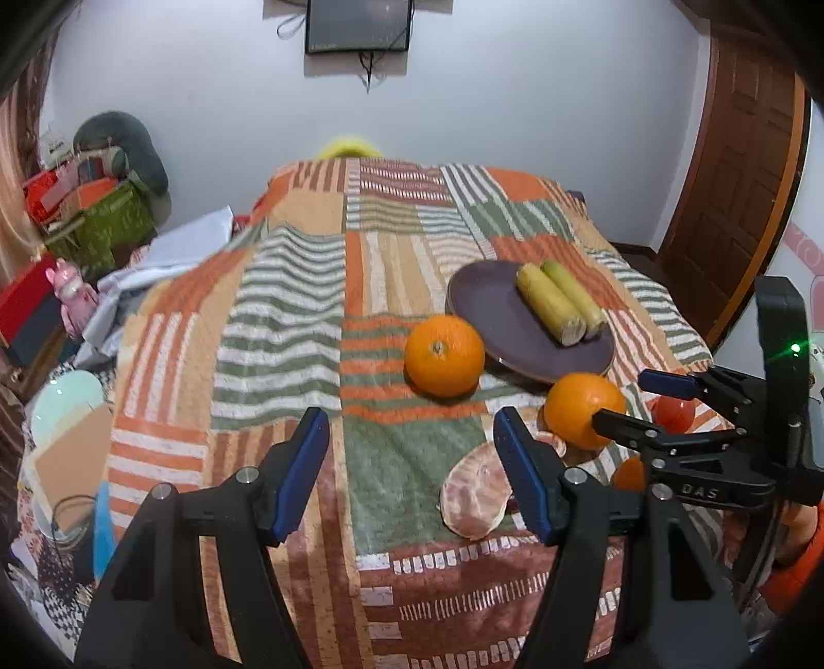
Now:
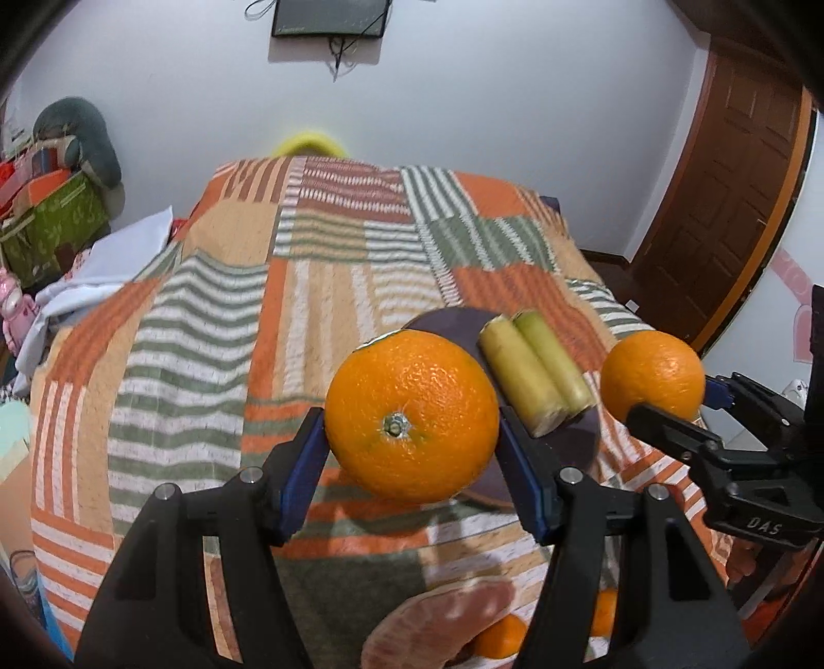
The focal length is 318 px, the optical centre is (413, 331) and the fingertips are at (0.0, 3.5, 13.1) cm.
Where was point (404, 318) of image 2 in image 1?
[456, 267]
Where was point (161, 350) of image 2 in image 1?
[269, 285]
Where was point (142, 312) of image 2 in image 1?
[243, 265]
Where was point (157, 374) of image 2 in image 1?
[267, 300]
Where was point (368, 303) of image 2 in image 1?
[428, 259]
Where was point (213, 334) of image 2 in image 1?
[308, 278]
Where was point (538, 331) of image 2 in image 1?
[561, 273]
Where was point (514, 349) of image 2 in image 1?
[541, 283]
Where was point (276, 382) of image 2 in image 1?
[365, 306]
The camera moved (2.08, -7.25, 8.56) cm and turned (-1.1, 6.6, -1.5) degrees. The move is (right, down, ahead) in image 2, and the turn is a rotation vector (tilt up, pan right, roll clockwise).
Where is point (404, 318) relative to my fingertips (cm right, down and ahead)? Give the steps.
In image 1: (456, 267)
Lens distortion: small
With the camera's turn undone = (456, 267) rotated by (1.1, -6.6, 1.5) degrees = (421, 262)
Parallax in y = 262 − 318 = -56 px
Pixels from centre = 262 − 331 = -69 px
Depth = (focal length × move down − pixels from centre × move ahead) ÷ parallax = (318 × (-7.25) − (-69) × 8.56) ÷ (-56) = (-2305.5 − (-590.64)) ÷ (-56) = -1714.86 ÷ (-56) = 30.6 cm
Right of the camera = (x − centre x) × depth ÷ focal length = (404 − 413) × 30.6 ÷ 318 = -0.9 cm
Down from the camera = (y − centre y) × depth ÷ focal length = (318 − 331) × 30.6 ÷ 318 = -1.3 cm
From the fingertips = (right, down, depth) − fingertips = (-0.9, -1.3, 30.6) − (0.0, 3.5, 13.1) = (-0.9, -4.8, 17.5) cm
Between the fingers? no
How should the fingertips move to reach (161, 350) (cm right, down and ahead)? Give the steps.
In image 1: (269, 285)
Lens distortion: too large to triangulate
Depth ≈ 19.3 cm
Right of the camera ≈ -20.0 cm
Down from the camera ≈ 1.5 cm
From the fingertips = (right, down, depth) − fingertips = (-20.0, 1.5, 19.3) − (0.0, 3.5, 13.1) = (-20.0, -2.0, 6.2) cm
Between the fingers? no
